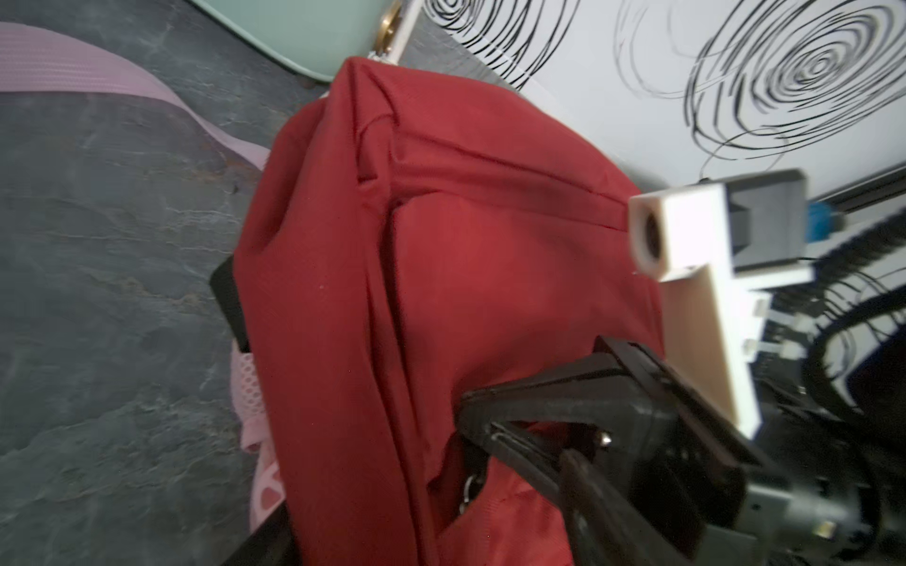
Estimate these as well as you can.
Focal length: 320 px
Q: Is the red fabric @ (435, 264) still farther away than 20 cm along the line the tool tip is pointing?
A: nope
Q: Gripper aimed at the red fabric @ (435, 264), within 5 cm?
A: yep
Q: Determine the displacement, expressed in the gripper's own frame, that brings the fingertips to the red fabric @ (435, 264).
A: 0.8 cm to the left / 2.5 cm up / 8.4 cm forward
